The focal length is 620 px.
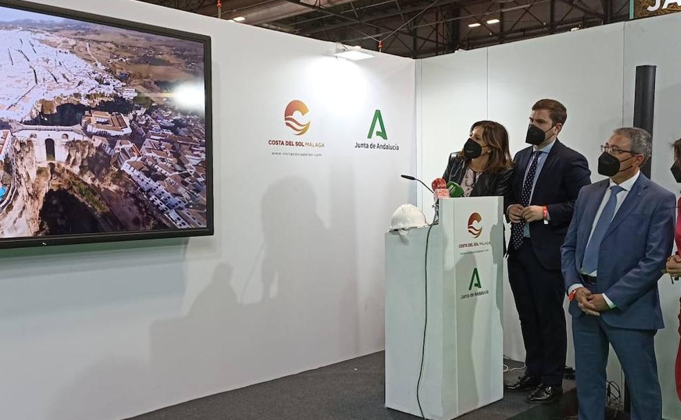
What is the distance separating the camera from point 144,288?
137 inches

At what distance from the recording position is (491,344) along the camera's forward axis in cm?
353

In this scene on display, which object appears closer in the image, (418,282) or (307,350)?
(418,282)

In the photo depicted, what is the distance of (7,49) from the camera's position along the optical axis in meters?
2.85

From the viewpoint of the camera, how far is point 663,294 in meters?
3.83

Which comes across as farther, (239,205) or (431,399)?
(239,205)

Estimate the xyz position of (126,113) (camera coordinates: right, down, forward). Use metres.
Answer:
(-1.12, -0.51, 3.26)

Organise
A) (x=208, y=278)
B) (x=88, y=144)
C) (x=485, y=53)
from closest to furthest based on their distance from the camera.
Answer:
(x=88, y=144), (x=208, y=278), (x=485, y=53)

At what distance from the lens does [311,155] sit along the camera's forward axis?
14.4 feet

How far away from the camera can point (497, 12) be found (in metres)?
11.0

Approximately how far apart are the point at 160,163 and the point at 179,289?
760 millimetres

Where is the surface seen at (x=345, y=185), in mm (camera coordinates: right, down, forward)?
(38, -178, 4647)

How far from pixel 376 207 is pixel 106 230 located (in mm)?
2276

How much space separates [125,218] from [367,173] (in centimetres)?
208

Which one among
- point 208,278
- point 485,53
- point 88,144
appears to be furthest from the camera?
point 485,53

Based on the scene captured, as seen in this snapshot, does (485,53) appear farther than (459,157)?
Yes

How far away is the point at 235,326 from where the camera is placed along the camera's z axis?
394 cm

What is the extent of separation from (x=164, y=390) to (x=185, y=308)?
48 centimetres

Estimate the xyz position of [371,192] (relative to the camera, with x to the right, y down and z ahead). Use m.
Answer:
(0.24, -0.14, 4.86)

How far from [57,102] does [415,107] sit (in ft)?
10.1

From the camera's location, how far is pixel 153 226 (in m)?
3.39

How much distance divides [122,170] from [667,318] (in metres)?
3.32

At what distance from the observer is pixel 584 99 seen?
432 centimetres
